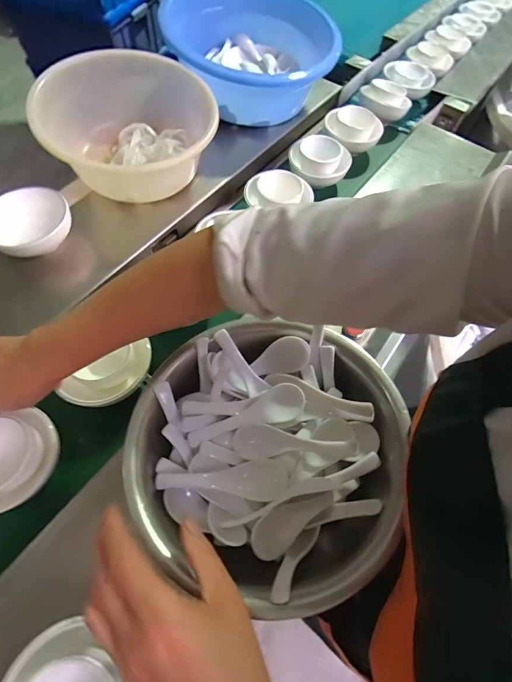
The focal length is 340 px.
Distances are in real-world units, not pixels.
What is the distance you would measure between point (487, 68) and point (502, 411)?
1085mm

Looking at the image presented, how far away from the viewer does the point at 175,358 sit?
1.149 ft

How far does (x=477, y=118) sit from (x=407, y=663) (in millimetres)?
1432

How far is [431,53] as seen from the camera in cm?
75.5

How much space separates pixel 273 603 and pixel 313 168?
1.958 ft

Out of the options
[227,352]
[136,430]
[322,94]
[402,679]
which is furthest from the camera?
[322,94]

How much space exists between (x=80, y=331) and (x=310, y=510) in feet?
0.851

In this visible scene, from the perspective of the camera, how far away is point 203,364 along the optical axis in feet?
1.181

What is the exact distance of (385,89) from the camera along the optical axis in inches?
26.52

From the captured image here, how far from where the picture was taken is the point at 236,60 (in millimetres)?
690

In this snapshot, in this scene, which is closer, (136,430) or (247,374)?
(136,430)

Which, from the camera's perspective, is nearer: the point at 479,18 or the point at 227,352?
the point at 227,352

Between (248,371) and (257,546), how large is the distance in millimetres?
160

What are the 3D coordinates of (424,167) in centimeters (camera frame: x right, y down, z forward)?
(31.8, -32.8, 62.7)

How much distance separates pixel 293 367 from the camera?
0.411 metres

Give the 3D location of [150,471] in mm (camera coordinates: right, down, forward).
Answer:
(-97, 119, 315)

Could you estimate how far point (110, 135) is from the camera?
58.6 centimetres

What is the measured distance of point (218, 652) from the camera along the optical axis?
0.196 meters

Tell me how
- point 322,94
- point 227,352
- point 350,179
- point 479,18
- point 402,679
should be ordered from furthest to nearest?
point 479,18 > point 322,94 > point 350,179 > point 227,352 > point 402,679

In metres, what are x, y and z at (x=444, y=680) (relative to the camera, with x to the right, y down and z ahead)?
(0.100, 0.181, 0.185)

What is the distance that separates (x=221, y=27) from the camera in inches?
28.06

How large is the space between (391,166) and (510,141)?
67.5 centimetres

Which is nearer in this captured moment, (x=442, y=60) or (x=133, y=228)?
(x=133, y=228)
